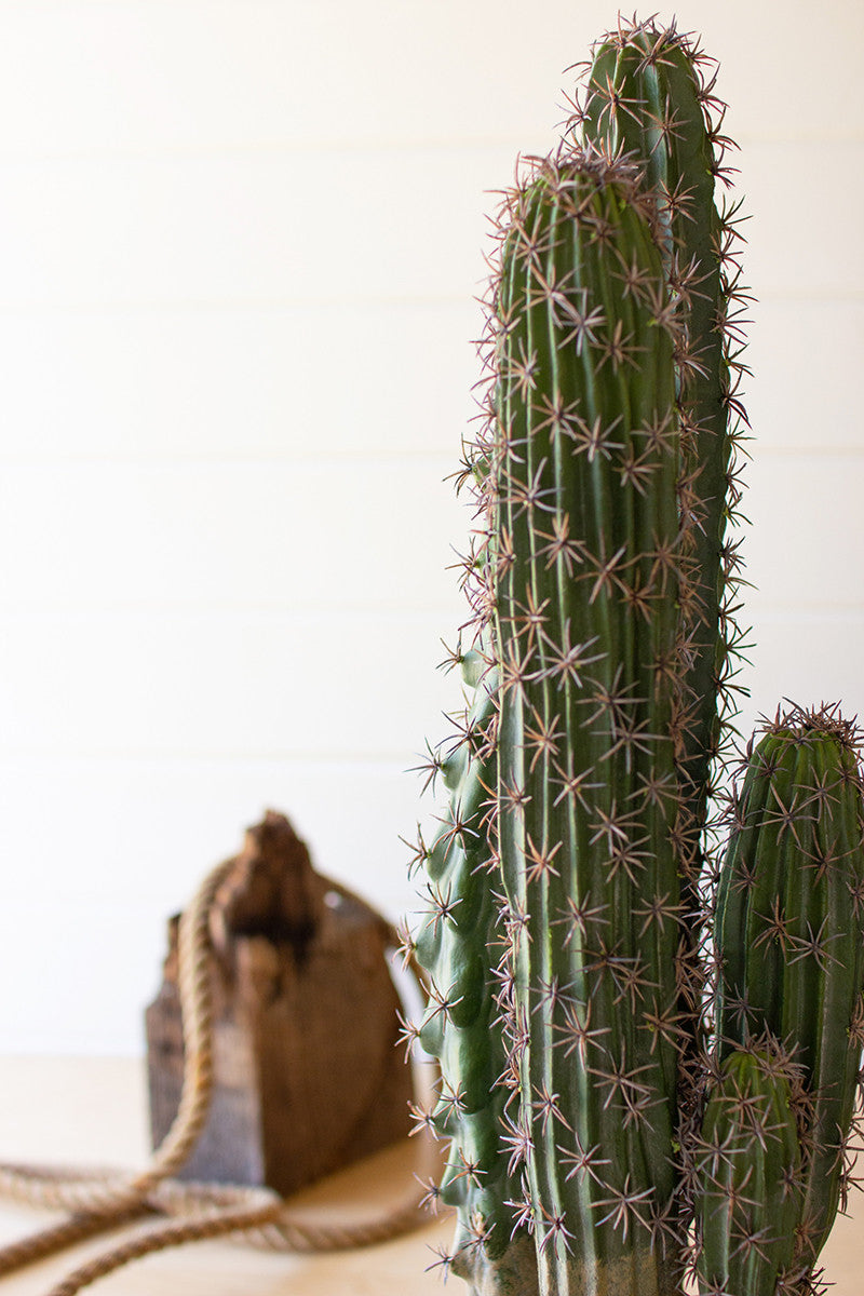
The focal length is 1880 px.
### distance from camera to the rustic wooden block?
1085mm

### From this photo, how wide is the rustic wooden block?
147mm

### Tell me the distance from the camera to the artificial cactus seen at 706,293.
738mm

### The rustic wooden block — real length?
219mm

